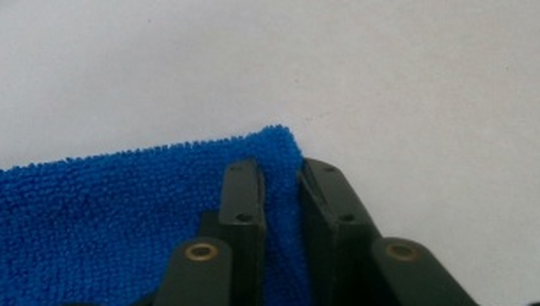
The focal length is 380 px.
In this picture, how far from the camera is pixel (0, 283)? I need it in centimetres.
8.1 centimetres

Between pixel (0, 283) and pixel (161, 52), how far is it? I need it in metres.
0.088 metres

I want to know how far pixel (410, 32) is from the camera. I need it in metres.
0.150 metres

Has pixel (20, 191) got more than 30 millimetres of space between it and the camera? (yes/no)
yes

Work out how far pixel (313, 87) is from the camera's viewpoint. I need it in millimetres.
134 millimetres

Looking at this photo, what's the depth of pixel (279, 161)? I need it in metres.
0.096 metres

